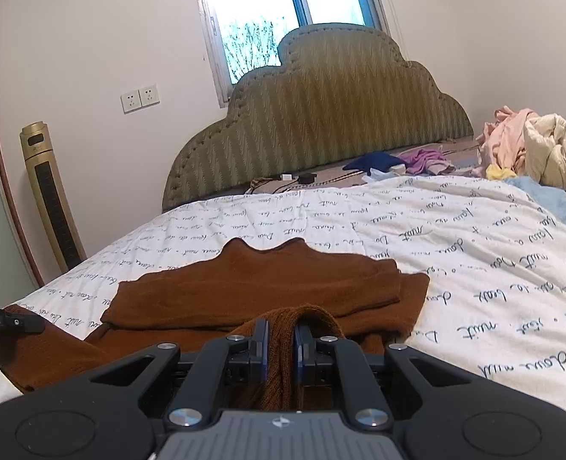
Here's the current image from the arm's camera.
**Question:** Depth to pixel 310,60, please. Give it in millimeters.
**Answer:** Approximately 1493 mm

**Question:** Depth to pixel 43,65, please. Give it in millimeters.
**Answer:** Approximately 1045 mm

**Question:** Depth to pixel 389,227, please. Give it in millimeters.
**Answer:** Approximately 564 mm

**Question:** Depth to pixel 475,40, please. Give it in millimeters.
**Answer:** Approximately 1689 mm

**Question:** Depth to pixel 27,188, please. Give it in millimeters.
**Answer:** Approximately 1133 mm

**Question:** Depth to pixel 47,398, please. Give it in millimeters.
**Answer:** Approximately 48 mm

